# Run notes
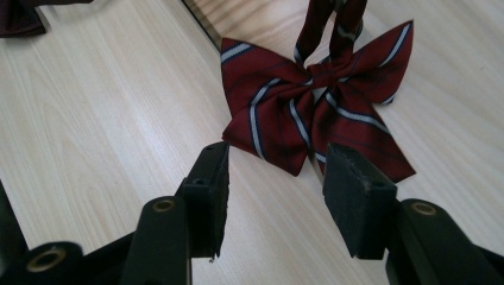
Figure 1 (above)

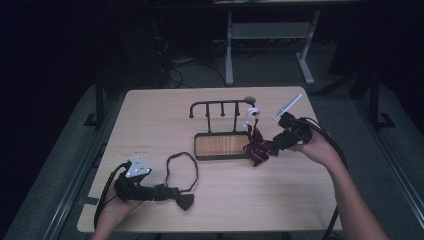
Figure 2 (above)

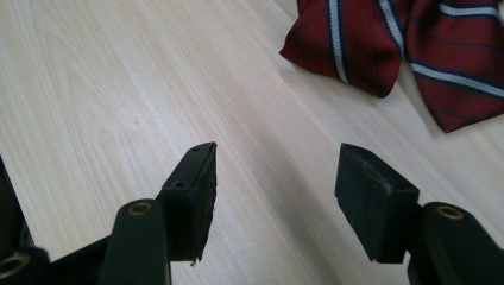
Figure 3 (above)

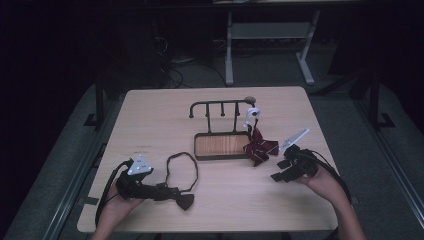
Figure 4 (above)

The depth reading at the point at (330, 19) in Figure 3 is thirteen centimetres.
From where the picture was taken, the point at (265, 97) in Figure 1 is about eighteen centimetres away.
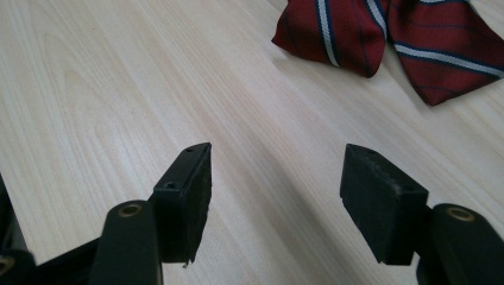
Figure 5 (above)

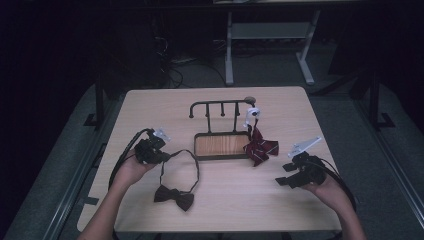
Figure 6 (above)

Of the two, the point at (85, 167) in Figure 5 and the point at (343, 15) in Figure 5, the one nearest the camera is the point at (343, 15) in Figure 5.
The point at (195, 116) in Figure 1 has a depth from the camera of twenty-two centimetres.
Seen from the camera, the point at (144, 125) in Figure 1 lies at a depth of twenty-two centimetres.
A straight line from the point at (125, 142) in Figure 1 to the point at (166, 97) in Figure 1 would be five centimetres long.
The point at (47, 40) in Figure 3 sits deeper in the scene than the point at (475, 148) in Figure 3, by five centimetres.
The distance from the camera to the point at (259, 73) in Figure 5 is seventeen centimetres.
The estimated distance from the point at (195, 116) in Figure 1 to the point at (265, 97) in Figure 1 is seven centimetres.
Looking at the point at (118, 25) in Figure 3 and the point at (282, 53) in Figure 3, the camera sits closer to the point at (282, 53) in Figure 3.
